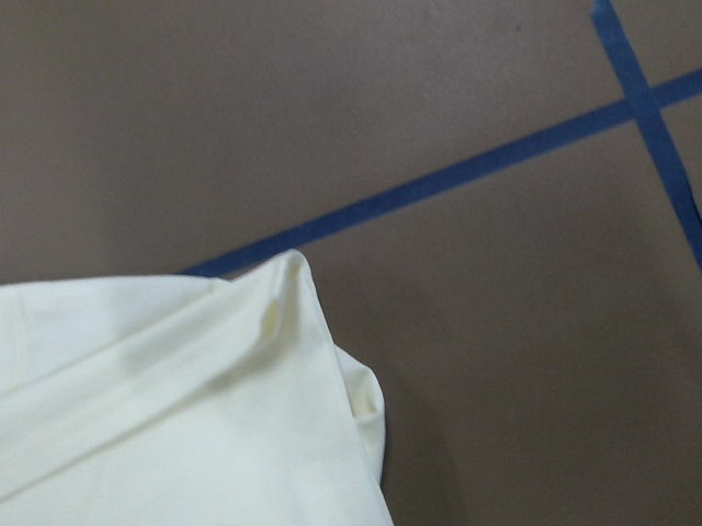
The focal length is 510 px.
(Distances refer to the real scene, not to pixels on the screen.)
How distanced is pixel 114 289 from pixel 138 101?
0.317 feet

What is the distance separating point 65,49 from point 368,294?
209 millimetres

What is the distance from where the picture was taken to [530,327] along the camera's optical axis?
0.214 m

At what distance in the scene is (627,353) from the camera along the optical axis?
0.207 metres

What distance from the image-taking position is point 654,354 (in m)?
0.205

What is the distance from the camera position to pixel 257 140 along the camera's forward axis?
0.802 ft

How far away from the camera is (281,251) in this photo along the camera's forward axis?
0.237 m

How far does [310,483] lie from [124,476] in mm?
89

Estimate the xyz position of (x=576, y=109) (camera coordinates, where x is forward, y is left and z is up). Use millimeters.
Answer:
(217, -96, 65)

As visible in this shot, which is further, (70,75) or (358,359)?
(70,75)

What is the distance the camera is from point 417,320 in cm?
22.3

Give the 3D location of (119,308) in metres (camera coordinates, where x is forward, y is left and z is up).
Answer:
(0.245, 0.113, -0.023)

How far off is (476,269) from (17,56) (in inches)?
10.59

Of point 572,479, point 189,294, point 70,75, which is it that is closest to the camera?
point 572,479

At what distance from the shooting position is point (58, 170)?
0.265 m

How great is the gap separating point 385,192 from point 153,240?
0.385 feet

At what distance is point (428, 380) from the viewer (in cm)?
22.1

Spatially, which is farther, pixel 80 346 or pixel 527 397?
pixel 80 346

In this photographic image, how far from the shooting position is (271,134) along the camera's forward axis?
243 mm

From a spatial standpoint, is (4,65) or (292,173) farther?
(4,65)

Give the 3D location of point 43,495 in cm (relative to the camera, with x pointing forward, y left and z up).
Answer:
(24.4, 14.9, -11.4)

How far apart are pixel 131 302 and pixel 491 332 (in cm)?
16.9

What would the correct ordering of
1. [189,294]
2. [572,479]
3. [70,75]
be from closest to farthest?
1. [572,479]
2. [189,294]
3. [70,75]
